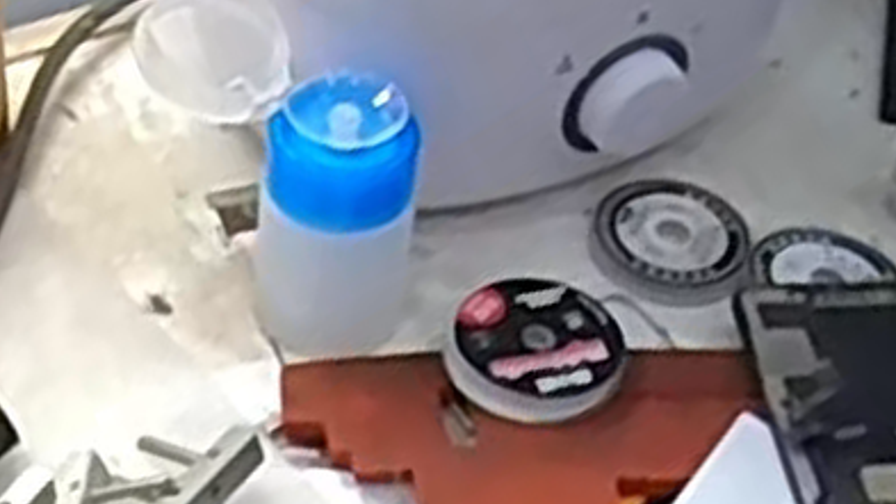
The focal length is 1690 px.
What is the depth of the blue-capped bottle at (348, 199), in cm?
46.2
